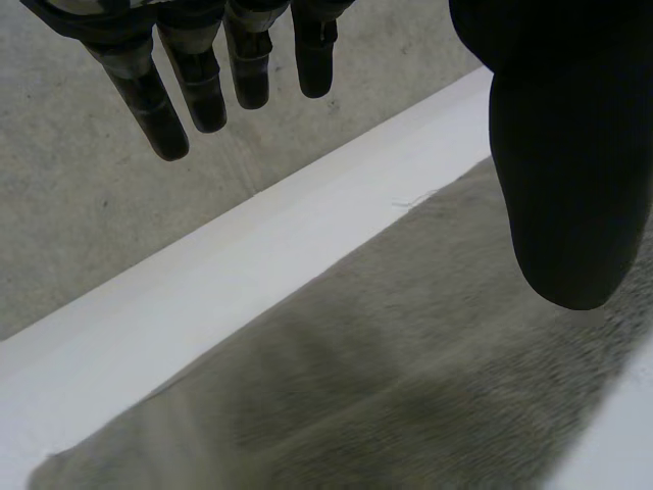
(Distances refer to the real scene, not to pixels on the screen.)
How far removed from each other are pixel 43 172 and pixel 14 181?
34 millimetres

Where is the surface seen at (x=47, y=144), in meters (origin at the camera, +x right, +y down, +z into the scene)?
(-0.377, -0.140, 0.534)

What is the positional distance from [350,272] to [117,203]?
43.5cm

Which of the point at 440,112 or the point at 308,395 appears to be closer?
the point at 308,395

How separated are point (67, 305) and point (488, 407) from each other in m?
0.594

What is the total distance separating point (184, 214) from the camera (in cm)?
64.2

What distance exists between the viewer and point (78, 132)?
0.549 meters

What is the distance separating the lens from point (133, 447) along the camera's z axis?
238 mm

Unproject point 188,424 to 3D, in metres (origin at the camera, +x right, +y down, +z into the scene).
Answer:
(-0.083, 0.105, 0.237)

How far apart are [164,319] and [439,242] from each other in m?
0.262

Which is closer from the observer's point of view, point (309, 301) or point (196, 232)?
point (309, 301)

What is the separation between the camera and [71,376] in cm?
35.3

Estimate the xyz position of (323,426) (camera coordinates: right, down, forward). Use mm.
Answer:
(-2, 88, 198)

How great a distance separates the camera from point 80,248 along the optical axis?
576 mm

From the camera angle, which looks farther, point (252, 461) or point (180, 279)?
point (180, 279)

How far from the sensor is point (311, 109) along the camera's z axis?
720 mm

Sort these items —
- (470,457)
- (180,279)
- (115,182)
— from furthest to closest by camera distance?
1. (115,182)
2. (180,279)
3. (470,457)

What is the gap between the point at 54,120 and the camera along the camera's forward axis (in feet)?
1.749

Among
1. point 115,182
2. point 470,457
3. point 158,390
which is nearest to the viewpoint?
point 470,457

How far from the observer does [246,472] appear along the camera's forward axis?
0.191 metres

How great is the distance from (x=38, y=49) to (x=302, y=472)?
606 mm

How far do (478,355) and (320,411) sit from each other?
85 millimetres

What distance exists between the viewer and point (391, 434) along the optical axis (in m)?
0.180
